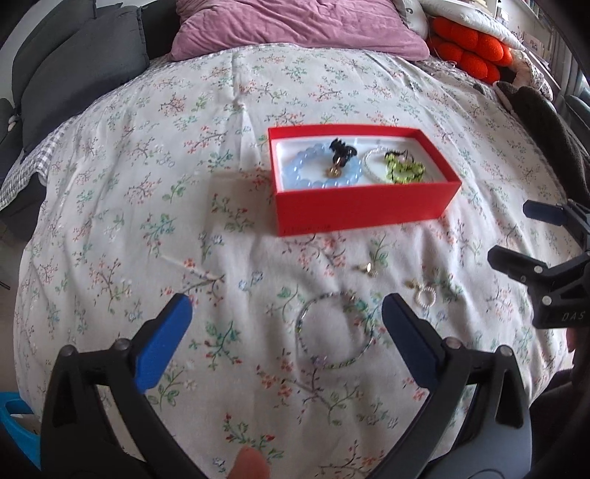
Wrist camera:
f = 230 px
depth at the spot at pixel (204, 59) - 15.1 in
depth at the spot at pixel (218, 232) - 7.9 in
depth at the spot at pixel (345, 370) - 5.6 in
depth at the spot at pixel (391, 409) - 4.7 in
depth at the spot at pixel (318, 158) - 8.0 in
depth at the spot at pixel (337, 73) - 13.7 in
